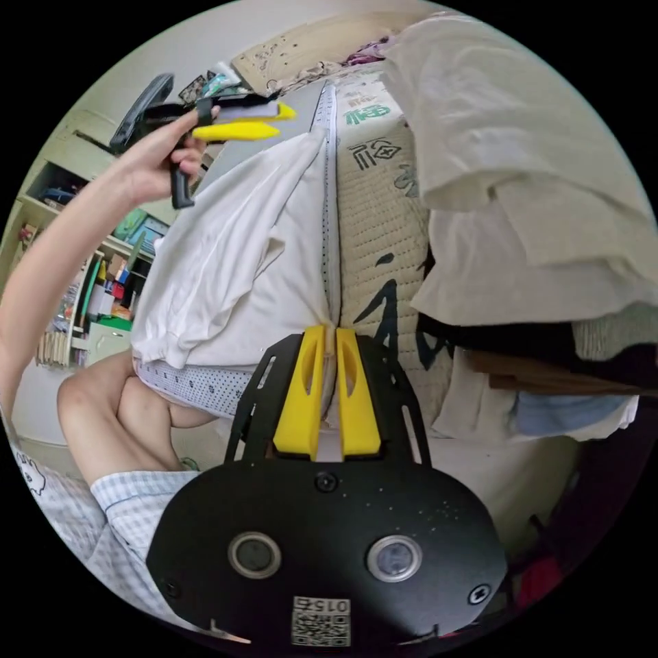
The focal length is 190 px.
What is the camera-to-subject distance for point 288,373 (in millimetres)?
85

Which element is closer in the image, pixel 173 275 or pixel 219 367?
pixel 219 367

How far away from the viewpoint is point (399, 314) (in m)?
0.153

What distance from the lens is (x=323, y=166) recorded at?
218mm

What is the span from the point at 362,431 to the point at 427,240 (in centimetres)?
16.9

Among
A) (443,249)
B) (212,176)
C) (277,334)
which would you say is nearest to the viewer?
(443,249)

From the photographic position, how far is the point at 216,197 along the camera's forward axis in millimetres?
281

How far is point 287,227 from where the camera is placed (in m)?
0.204

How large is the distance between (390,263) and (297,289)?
90mm

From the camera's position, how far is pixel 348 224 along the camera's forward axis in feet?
0.660

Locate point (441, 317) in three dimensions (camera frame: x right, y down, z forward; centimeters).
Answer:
(6.7, -0.9, 10.5)

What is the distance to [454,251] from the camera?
0.083 metres

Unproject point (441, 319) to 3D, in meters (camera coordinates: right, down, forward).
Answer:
(0.067, -0.009, 0.105)

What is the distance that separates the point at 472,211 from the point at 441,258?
0.108 ft

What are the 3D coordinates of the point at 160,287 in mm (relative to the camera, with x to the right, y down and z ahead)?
(-358, -96, 303)

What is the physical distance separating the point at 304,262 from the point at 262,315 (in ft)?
0.225

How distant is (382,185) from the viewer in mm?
191

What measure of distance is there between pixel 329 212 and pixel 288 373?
0.650 ft

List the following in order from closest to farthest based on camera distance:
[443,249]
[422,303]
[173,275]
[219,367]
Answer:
1. [443,249]
2. [422,303]
3. [219,367]
4. [173,275]

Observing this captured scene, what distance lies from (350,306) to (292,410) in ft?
0.410

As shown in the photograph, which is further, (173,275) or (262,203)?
(173,275)

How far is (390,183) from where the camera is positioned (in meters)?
0.186

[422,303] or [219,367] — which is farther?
[219,367]
